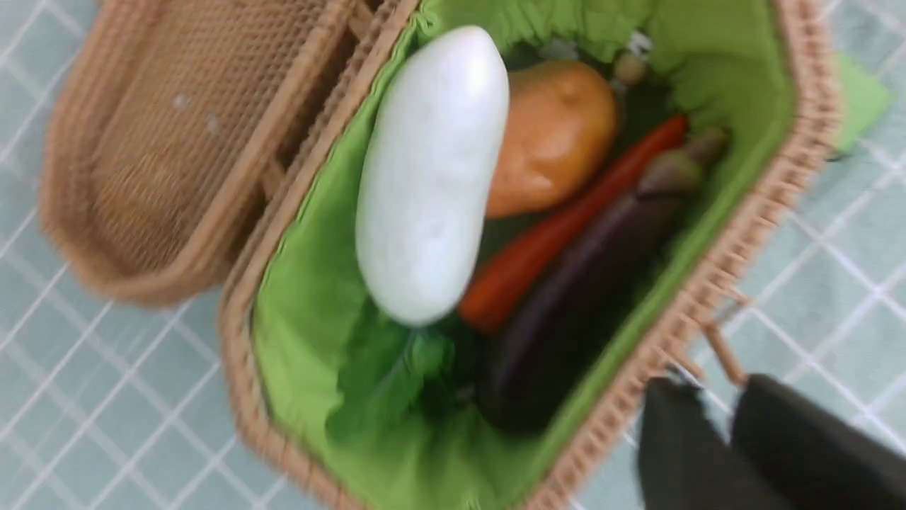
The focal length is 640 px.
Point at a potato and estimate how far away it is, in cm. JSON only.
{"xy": [556, 135], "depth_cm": 28.4}
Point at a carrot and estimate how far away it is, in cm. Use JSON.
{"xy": [567, 227], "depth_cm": 31.4}
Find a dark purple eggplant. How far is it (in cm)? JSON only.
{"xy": [581, 305], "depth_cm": 28.3}
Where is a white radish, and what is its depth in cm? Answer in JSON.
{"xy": [432, 178], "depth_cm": 24.6}
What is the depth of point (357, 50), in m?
0.247
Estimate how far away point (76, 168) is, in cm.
36.7
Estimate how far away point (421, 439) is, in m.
0.308
